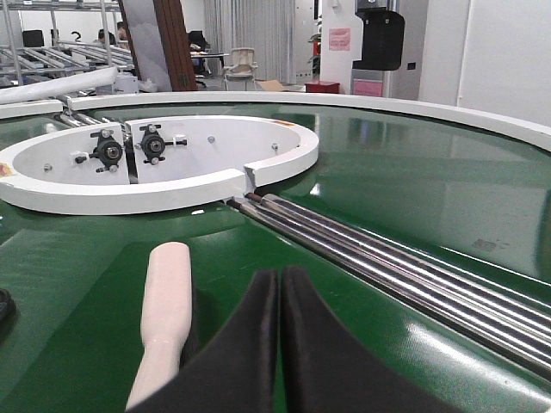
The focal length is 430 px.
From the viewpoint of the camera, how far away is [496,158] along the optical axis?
2.911 ft

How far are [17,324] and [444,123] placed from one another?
1.153m

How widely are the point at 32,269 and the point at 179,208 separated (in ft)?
0.703

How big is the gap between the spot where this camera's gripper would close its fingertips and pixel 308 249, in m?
0.417

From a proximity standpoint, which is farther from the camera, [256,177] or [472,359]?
[256,177]

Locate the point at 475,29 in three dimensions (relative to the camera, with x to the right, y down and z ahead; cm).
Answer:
(147.1, -120.9, 319.3)

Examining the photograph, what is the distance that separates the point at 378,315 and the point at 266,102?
136.2cm

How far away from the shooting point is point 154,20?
2.002 metres

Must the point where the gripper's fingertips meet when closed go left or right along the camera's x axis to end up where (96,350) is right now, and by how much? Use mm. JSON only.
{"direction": "left", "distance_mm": 151}

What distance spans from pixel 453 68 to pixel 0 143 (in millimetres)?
3216

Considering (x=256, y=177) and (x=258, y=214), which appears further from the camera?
(x=256, y=177)

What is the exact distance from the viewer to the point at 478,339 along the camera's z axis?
0.373 meters

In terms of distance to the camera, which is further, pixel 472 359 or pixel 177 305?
pixel 472 359

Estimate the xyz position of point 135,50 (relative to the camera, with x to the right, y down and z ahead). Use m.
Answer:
(-0.768, -0.778, 2.343)

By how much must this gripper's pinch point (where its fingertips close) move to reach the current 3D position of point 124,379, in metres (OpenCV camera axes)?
(-0.117, 0.114, 0.212)

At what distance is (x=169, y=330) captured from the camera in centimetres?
29.0

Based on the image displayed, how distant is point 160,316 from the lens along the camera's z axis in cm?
30.9

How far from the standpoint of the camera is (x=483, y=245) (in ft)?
1.754

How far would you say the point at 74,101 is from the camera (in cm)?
150.2

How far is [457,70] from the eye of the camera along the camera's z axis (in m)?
3.357

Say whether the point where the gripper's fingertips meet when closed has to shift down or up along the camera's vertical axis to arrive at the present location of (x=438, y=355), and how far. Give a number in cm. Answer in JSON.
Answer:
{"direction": "down", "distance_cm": 10.3}

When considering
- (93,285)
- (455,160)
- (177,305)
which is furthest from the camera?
(455,160)

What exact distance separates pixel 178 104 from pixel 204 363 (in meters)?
1.678

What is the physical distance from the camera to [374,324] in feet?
1.279

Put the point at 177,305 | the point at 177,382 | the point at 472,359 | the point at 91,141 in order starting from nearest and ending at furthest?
the point at 177,382 → the point at 177,305 → the point at 472,359 → the point at 91,141

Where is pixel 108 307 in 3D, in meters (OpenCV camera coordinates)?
(-0.164, 0.112, 0.420)

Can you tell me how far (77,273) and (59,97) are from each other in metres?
1.631
